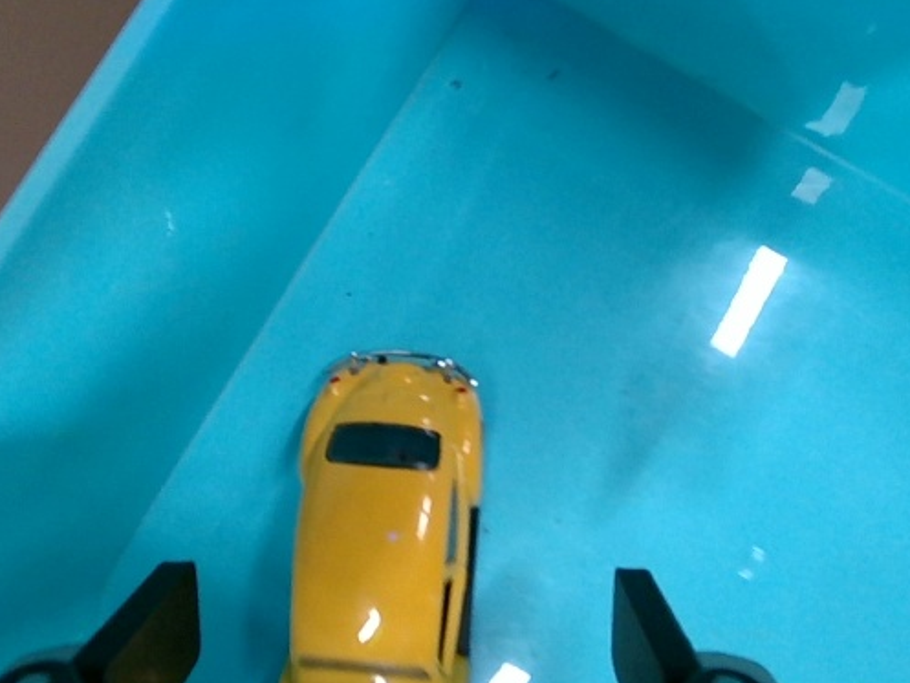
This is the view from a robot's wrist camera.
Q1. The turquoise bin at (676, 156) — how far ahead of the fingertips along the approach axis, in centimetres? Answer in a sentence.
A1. Counting only the direction the gripper points, the turquoise bin at (676, 156) is ahead of the jaw tips by 5.2 cm.

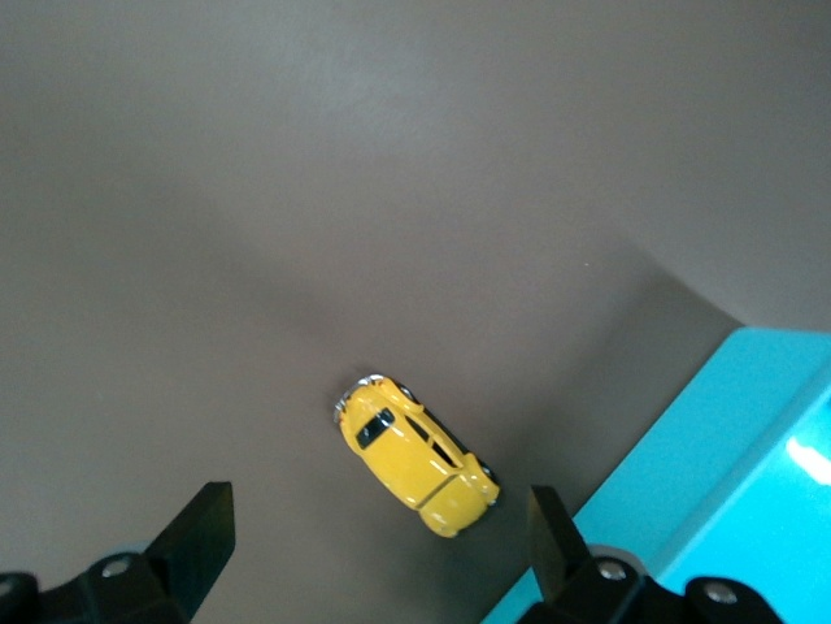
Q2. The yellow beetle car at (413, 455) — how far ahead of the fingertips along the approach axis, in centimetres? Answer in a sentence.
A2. Counting only the direction the gripper points, the yellow beetle car at (413, 455) is ahead of the jaw tips by 11.5 cm.

